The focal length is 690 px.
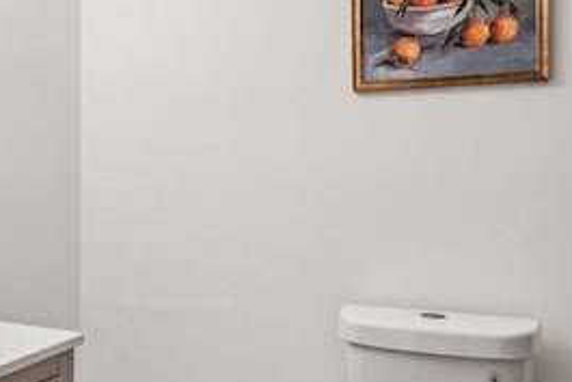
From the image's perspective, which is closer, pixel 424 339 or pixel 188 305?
pixel 424 339

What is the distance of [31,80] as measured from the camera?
6.12ft

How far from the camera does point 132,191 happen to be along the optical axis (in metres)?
2.04

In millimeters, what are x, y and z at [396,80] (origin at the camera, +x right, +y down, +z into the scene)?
(275, -282, 1772)

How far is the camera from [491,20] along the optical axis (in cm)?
169

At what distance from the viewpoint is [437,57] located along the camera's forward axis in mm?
1734

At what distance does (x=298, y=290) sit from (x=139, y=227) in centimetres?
53

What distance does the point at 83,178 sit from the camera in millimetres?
2096

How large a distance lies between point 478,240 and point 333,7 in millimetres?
705

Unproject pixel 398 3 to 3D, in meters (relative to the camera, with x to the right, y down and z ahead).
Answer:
(0.28, -0.48, 1.76)

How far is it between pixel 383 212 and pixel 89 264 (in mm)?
922

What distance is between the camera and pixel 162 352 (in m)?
2.02

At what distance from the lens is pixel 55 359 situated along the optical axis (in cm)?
117

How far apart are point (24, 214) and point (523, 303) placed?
4.31 ft

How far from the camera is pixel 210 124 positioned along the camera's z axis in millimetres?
1952

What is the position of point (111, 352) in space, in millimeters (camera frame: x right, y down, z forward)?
(-540, 495, 2075)

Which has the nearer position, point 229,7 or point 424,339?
point 424,339

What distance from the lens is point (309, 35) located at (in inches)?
73.0

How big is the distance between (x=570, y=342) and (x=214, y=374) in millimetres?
928

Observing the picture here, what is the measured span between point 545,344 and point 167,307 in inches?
39.7
